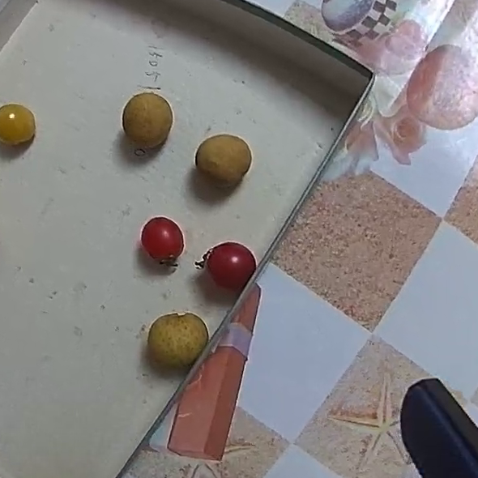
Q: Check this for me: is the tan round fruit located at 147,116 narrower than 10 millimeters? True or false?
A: false
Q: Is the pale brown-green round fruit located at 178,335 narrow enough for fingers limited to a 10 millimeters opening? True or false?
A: false
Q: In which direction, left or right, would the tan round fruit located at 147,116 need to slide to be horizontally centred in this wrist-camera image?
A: right
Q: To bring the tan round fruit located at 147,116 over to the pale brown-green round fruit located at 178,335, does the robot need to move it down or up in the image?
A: down
